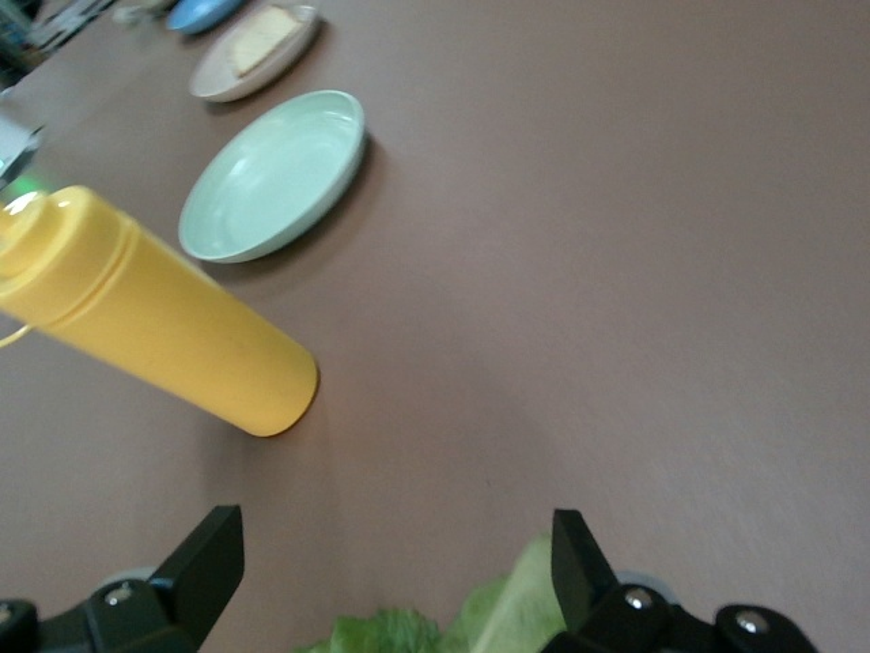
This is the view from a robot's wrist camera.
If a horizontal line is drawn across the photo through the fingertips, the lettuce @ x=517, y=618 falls below it.
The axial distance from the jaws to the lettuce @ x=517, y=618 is 0.02 m.
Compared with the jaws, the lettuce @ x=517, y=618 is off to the right.
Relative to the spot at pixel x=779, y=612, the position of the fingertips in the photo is higher.
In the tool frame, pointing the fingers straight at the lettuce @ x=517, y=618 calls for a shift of 0.04 m right and 0.05 m down.
